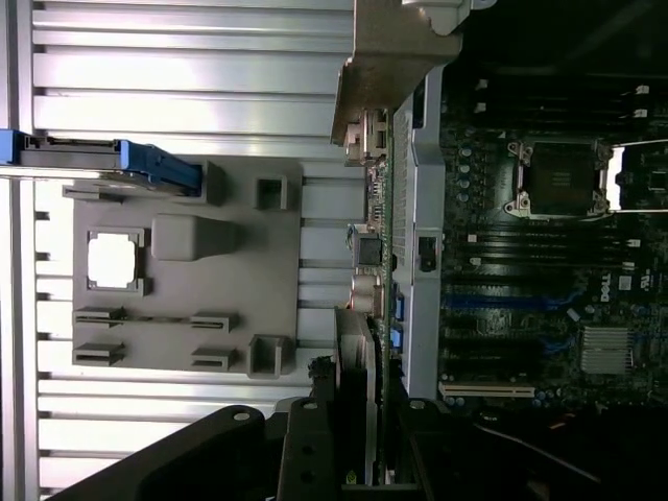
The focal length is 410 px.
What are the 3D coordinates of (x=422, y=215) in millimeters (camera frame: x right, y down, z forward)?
(50, -22, 230)

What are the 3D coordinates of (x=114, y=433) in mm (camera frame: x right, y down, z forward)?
(-221, 180, 412)

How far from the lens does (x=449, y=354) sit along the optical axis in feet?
1.27

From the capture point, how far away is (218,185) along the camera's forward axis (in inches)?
15.03

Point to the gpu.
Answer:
(379, 272)

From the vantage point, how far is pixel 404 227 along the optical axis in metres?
0.26

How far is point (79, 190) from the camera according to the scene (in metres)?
0.35

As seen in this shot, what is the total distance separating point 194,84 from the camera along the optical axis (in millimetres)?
392

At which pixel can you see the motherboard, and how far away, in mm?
(543, 293), 383 mm

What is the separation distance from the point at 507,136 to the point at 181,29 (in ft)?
1.06

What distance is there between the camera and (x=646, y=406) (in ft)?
1.29

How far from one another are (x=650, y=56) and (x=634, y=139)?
0.243 feet

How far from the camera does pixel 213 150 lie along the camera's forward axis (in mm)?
396

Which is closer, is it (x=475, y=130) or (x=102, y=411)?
(x=475, y=130)

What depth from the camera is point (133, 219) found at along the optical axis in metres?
0.39

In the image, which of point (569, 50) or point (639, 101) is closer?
point (569, 50)

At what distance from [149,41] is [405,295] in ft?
1.14

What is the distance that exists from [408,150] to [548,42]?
16.9cm

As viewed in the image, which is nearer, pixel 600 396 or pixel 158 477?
pixel 158 477
